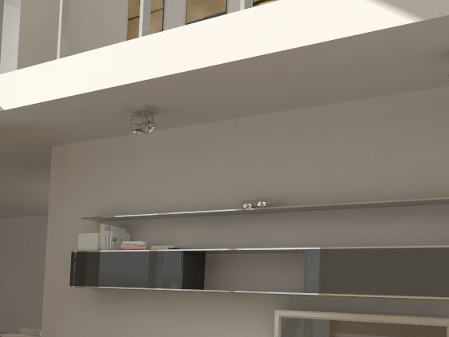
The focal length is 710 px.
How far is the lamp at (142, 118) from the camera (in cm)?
532.2
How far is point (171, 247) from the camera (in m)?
5.582
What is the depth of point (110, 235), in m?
6.027
